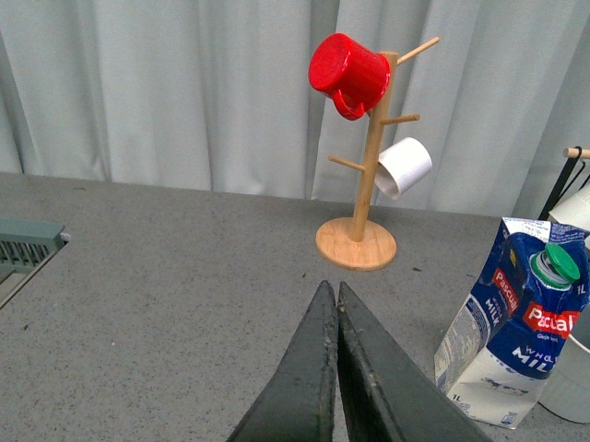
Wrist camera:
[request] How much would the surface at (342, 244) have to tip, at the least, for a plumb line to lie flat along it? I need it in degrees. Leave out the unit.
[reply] 88
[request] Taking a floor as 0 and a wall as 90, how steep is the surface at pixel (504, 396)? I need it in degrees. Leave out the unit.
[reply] 78
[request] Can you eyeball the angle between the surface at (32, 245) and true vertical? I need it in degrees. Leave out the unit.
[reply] 13
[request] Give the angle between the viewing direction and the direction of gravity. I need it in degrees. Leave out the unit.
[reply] 57
